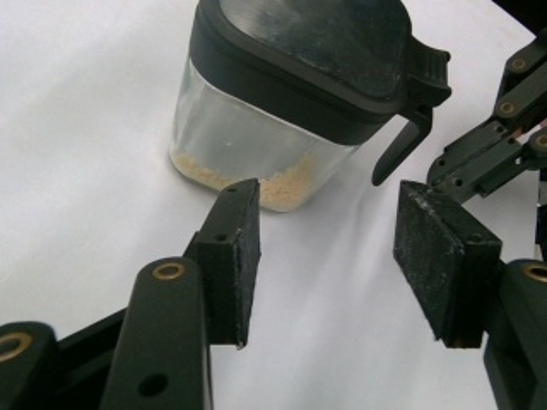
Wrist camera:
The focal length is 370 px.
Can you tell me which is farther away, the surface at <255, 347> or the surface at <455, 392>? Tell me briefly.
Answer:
The surface at <455, 392> is the farther one.
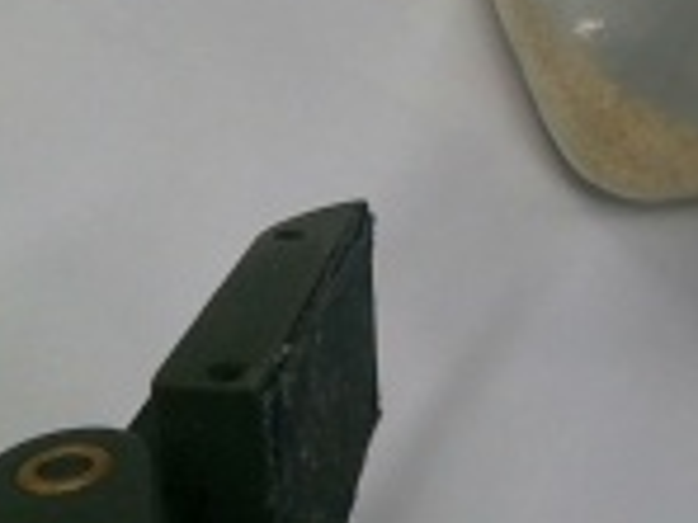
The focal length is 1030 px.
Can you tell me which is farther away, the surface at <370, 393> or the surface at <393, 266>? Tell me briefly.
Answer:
The surface at <393, 266> is the farther one.
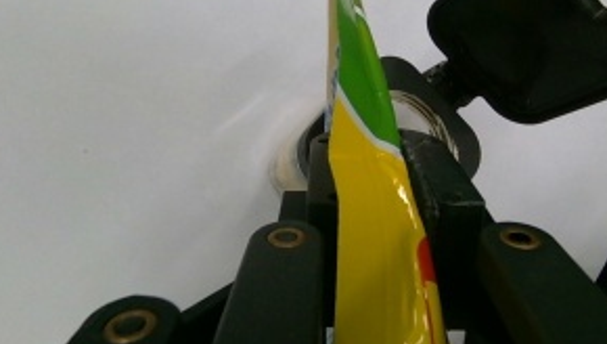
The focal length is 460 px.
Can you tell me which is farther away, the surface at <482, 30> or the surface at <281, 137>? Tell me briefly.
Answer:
The surface at <281, 137> is the farther one.
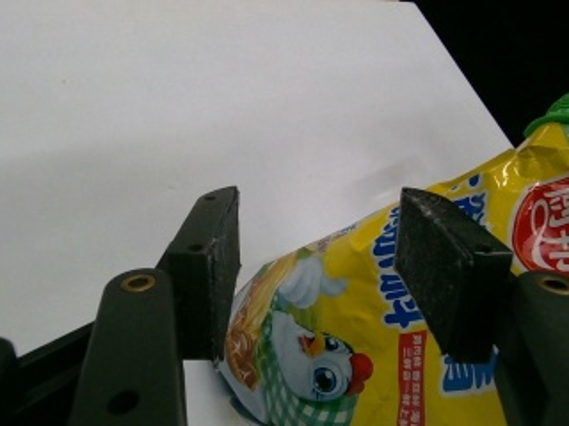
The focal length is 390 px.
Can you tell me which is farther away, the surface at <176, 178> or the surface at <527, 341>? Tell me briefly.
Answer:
The surface at <176, 178> is the farther one.
